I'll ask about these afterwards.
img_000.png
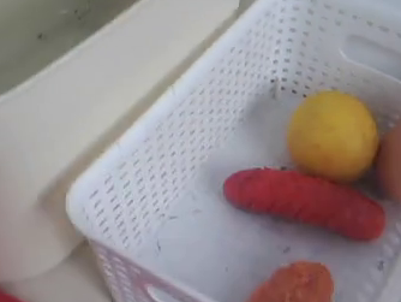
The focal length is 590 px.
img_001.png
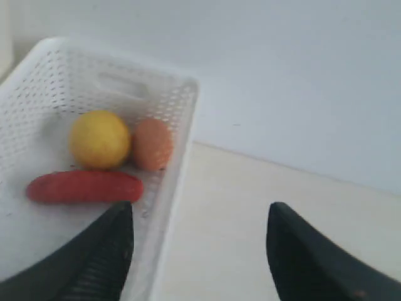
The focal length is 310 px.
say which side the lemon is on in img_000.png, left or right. right
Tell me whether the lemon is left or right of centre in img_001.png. left
